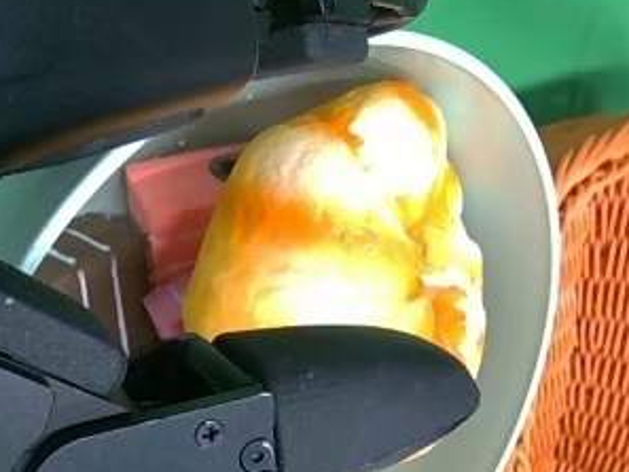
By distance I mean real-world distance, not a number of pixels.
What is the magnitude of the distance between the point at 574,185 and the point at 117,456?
0.706ft

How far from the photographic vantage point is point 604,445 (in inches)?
18.95

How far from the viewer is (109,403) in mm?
99

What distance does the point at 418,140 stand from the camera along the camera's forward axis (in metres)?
0.225

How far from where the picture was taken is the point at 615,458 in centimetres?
47.8

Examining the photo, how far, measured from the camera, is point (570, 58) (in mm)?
401

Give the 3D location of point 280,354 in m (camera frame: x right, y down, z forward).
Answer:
(-0.005, 0.016, 0.110)

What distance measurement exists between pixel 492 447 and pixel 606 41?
8.81 inches

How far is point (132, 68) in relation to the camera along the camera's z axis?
8.7 cm

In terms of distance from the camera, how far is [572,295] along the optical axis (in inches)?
17.90

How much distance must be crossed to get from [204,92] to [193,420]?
0.129 ft

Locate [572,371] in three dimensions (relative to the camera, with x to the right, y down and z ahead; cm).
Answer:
(14.7, 7.8, 47.4)

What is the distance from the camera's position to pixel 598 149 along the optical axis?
28.0cm

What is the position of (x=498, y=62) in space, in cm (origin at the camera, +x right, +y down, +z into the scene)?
(7.9, -7.4, 37.0)

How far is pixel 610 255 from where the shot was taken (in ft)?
1.454
